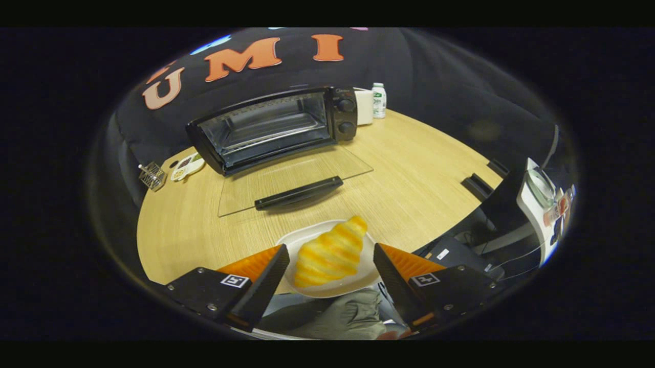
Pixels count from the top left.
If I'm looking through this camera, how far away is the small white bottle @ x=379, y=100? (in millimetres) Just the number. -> 540
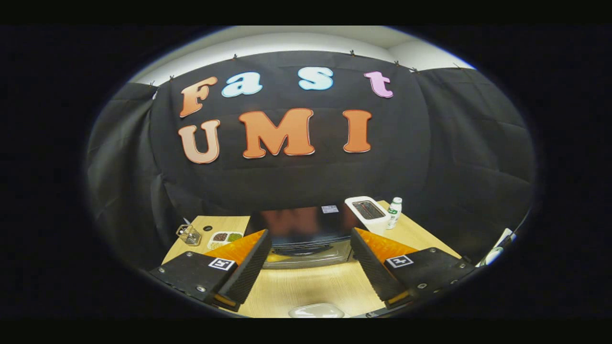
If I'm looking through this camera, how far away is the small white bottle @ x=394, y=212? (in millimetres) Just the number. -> 581
